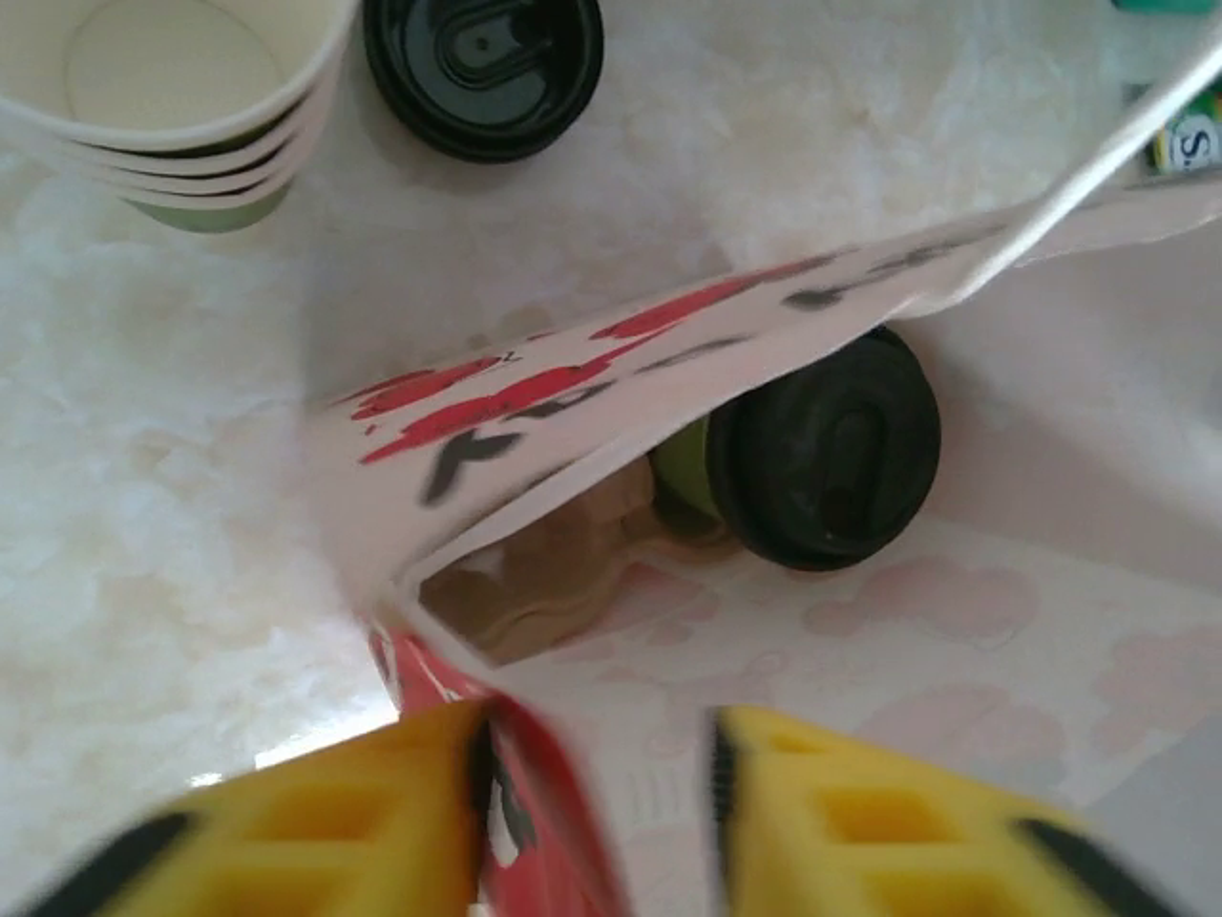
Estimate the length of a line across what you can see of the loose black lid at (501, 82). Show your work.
Physical size ≈ 8.4 cm
Opposite edges: (377, 82), (598, 82)
Size in pixels = 598 − 377 = 221 px
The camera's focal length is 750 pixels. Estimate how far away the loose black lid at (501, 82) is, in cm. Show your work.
Distance from the camera = focal length × physical size ÷ size in pixels = 750 × 8.4 ÷ 221 = 28.5 cm
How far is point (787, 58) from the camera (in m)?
0.366
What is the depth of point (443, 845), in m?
0.063
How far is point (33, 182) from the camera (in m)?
0.258
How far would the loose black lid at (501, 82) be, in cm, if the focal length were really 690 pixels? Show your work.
Distance from the camera = focal length × physical size ÷ size in pixels = 690 × 8.4 ÷ 221 = 26.2 cm
